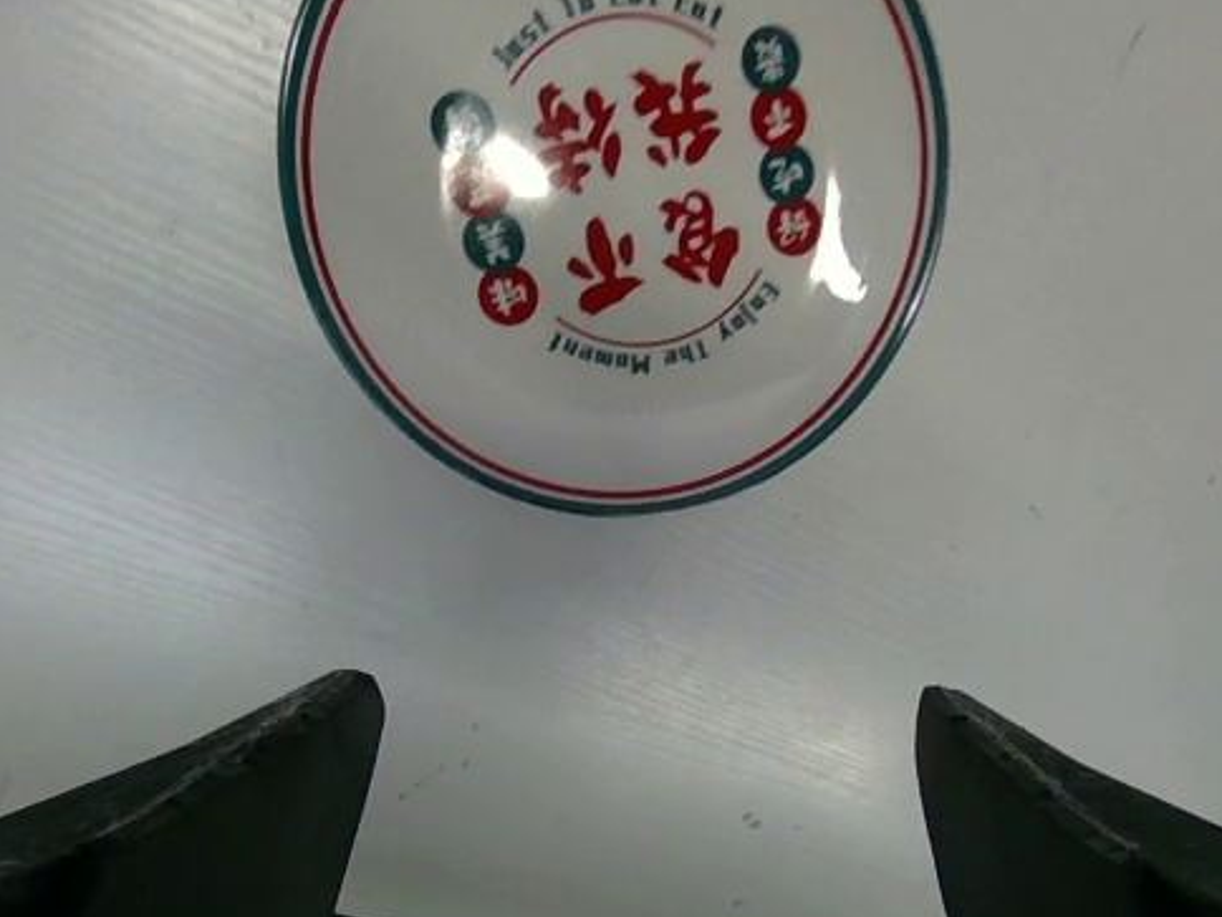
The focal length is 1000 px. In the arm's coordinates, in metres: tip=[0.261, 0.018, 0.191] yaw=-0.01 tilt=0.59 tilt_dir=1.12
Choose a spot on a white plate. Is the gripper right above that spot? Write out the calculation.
White plate: at (617, 221)
Where the gripper would land: (518, 467)
Offset right in the picture ≈ 0.032 m
Offset up in the picture ≈ 0.066 m
Picture right, in the arm's axes = (cos(yaw), sin(yaw)) = (cos(-0.01), sin(-0.01)) = (1.000, -0.010)
Picture up, in the arm's axes = (-sin(yaw), cos(yaw)) = (0.010, 1.000)
Move = offset right * picture right + offset up * picture up = 0.032 * (1.000, -0.010) + 0.066 * (0.010, 1.000) = (0.033, 0.066) m
New position = tip + move = (0.261, 0.018) + (0.033, 0.066) = (0.294, 0.084) m
Length of the move = sqrt(0.033^2 + 0.066^2) = 0.074 m
Lined up (within 0.02 m)? 0.074 >= 0.02, so no
